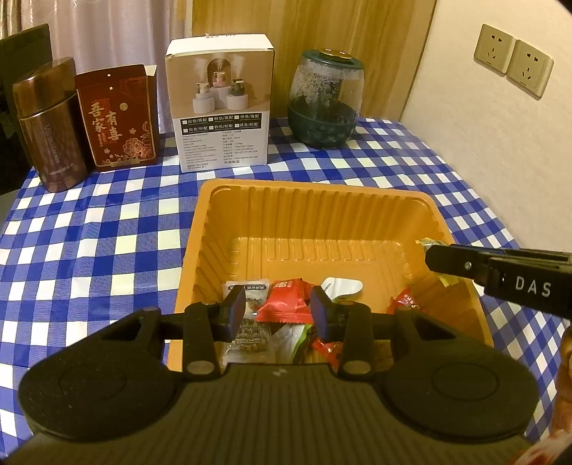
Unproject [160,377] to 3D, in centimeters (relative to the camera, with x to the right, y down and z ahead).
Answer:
(-2.9, 3.7, 5.2)

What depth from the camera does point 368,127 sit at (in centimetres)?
55.4

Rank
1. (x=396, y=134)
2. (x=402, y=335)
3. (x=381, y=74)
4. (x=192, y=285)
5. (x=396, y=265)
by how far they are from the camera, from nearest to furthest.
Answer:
1. (x=402, y=335)
2. (x=192, y=285)
3. (x=396, y=265)
4. (x=381, y=74)
5. (x=396, y=134)

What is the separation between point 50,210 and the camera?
0.967 ft

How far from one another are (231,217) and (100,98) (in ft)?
0.844

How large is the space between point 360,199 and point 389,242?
0.081m

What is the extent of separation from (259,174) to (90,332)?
306 mm

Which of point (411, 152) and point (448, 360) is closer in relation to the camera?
point (448, 360)

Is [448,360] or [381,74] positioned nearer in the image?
[448,360]

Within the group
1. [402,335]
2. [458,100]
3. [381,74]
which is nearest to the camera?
[402,335]

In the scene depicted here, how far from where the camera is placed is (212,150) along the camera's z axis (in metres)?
0.370

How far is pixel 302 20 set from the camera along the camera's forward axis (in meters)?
0.370

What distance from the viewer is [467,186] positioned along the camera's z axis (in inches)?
17.74

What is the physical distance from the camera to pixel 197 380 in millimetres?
56

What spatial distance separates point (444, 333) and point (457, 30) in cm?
63.3

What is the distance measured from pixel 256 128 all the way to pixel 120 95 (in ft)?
0.668

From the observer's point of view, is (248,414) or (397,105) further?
(397,105)

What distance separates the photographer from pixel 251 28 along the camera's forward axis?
35.9 centimetres

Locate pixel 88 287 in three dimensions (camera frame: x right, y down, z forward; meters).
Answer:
(-0.211, 0.068, 0.235)

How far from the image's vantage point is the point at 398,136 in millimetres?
551

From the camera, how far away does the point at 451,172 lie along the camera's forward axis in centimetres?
47.8

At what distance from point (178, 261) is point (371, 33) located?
21.52 inches

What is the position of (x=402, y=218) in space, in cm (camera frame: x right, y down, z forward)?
(15.5, -1.0, 31.0)
